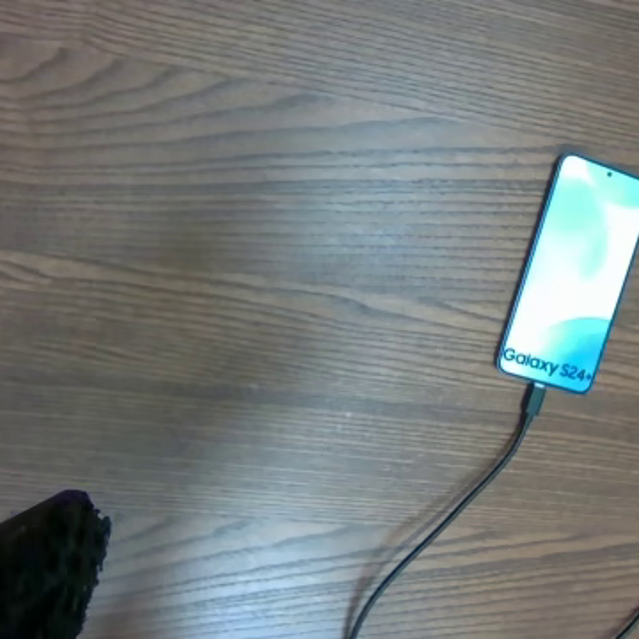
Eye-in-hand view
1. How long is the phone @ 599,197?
0.156 meters
